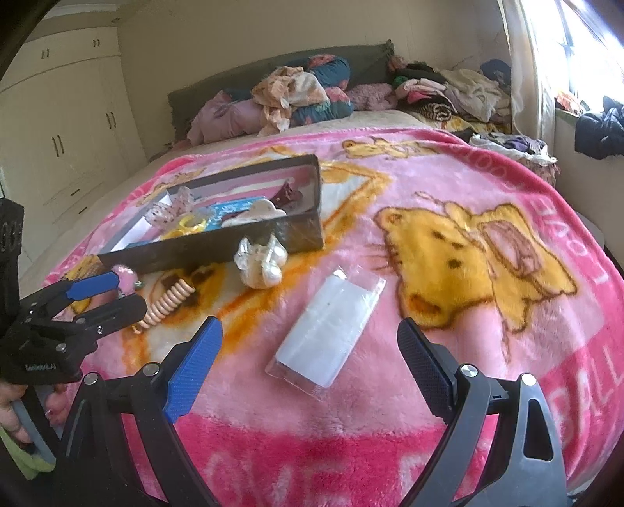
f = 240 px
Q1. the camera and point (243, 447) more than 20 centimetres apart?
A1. No

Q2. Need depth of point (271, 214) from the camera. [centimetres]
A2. 23.9 centimetres

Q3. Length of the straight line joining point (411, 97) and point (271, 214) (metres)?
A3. 1.586 metres

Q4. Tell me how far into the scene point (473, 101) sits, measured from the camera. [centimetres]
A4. 102.7 centimetres

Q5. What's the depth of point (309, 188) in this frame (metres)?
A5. 0.297 metres

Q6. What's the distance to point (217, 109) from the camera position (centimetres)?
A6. 132.1 centimetres

